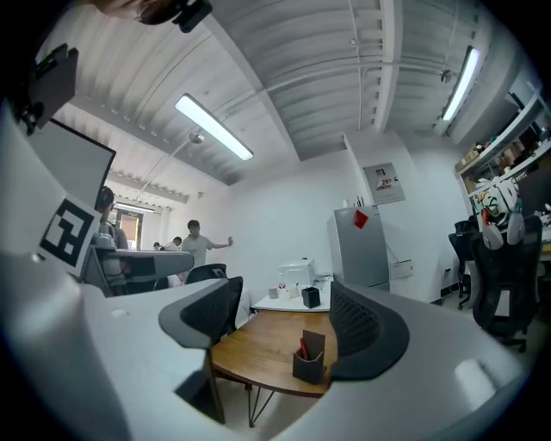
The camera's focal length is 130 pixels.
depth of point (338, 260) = 1.25 m
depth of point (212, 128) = 1.15 m
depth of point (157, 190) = 2.72 m
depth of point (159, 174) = 2.23 m
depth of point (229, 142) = 1.40 m
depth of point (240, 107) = 1.27 m
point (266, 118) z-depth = 1.49 m
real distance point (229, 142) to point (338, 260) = 1.84 m
